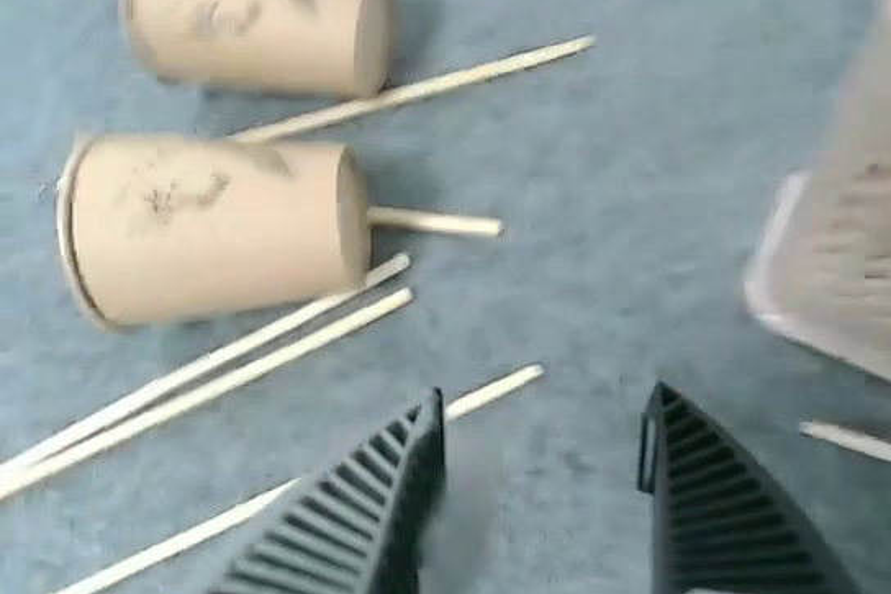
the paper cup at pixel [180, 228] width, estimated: 5.3 cm
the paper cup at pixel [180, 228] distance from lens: 21.7 cm
